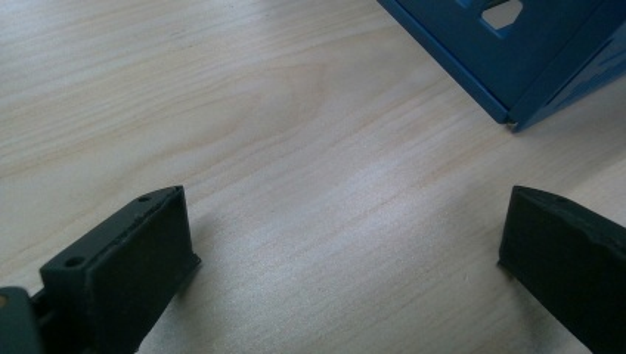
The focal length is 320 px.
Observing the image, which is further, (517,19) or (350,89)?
(350,89)

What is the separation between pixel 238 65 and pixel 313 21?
0.042 meters

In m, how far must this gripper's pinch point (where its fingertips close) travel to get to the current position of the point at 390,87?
0.049

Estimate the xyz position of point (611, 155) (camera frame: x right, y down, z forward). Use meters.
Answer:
(0.107, -0.007, 0.113)

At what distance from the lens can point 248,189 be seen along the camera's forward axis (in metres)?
0.108

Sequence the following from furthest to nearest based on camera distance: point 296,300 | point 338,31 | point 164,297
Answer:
1. point 338,31
2. point 296,300
3. point 164,297

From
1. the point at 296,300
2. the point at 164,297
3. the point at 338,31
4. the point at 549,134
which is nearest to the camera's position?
the point at 164,297

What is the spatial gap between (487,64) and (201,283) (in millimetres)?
123

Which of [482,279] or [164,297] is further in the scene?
[482,279]

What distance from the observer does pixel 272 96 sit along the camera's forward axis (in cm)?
12.6

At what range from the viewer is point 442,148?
11.5 centimetres

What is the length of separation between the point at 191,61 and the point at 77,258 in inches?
4.07

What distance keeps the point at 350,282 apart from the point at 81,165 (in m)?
0.101

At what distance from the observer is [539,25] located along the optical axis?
0.094 meters

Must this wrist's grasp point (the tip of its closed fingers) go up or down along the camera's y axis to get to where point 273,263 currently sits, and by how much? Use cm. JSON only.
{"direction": "down", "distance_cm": 2.0}

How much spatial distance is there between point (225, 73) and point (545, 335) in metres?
0.140

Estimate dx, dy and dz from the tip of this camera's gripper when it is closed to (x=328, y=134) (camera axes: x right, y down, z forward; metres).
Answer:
(-0.004, -0.022, 0.005)

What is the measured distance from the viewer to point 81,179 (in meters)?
0.110

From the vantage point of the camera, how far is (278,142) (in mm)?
116

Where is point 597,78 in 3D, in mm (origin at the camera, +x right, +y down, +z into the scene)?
(99, -34, 110)

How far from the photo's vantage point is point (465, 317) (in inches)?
3.53

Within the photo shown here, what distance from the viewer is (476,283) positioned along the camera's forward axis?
3.69 inches

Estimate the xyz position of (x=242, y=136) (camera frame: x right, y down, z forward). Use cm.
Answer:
(-2.5, -1.5, 11.7)

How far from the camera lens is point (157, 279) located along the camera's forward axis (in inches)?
2.66

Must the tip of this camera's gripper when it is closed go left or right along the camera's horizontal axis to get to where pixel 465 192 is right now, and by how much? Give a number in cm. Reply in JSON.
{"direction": "right", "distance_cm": 4.1}

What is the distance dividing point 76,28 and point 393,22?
145 mm

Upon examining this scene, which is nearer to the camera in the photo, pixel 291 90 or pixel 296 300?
pixel 296 300
